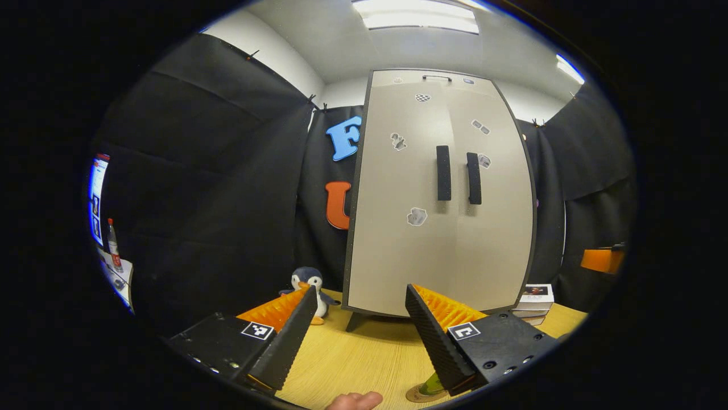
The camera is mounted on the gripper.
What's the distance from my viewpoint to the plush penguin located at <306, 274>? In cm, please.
52.2
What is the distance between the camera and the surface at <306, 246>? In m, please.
0.954
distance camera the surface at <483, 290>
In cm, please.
32.0
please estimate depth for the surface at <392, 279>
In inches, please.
15.3
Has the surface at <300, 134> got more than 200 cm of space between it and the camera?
No
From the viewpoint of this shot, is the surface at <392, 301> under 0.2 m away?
No
